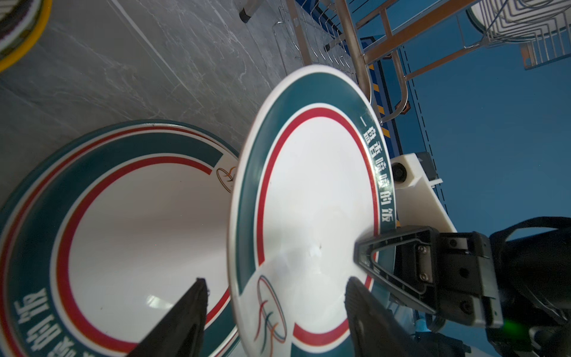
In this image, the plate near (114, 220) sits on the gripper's left.
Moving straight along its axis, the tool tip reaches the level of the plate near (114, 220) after 5.4cm.
